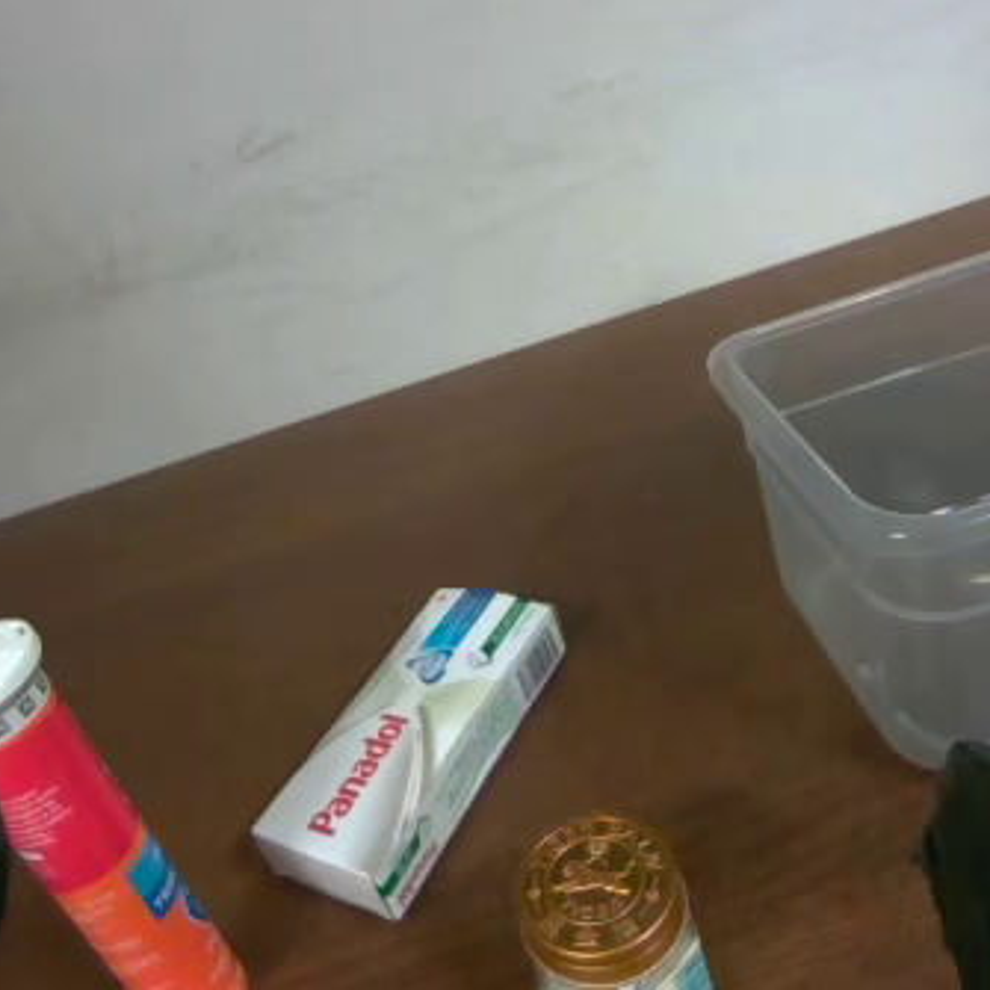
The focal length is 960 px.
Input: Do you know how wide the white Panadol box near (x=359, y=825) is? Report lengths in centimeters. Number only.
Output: 5.2
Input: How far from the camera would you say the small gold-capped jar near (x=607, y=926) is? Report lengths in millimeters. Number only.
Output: 206
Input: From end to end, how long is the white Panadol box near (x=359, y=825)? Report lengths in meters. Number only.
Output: 0.117
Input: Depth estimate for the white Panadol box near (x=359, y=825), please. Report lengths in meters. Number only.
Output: 0.287
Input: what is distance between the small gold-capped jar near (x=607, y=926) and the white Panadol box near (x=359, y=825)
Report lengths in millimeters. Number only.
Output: 103
